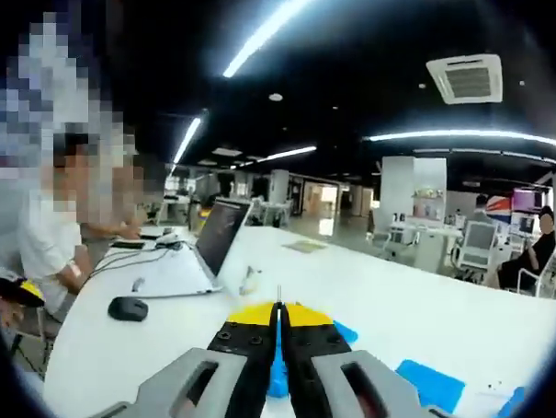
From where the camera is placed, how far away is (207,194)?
4898mm

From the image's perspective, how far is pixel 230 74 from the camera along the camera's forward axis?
1974 millimetres

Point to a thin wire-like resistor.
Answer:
[278,296]

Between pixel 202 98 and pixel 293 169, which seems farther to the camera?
pixel 293 169

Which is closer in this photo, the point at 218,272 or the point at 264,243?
the point at 218,272

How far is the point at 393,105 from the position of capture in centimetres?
222.5

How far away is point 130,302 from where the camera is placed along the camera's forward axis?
0.281m

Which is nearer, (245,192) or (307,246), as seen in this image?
(307,246)

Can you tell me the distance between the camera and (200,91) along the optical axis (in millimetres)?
2549

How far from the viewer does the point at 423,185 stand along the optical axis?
2980 mm

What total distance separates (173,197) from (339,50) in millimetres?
5006

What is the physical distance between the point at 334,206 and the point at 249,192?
2151 mm

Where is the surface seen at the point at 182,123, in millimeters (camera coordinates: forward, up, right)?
(3548, 1844, -2064)

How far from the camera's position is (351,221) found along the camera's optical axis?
14.062 feet

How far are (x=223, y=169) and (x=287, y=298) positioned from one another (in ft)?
15.913

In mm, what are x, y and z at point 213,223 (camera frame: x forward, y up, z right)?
(667, -50, -230)

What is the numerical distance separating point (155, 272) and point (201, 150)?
4940mm

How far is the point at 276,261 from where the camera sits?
30.76 inches
